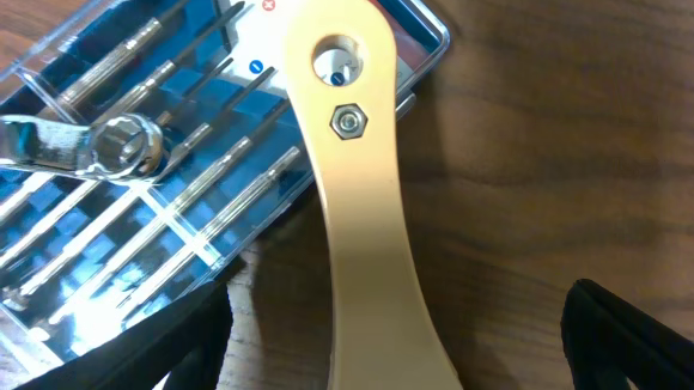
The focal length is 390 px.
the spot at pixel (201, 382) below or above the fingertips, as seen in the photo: below
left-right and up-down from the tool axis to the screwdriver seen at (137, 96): 7 centimetres to the left; 5 centimetres up
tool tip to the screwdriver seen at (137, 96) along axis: 3 centimetres
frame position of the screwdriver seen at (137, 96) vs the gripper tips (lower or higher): higher
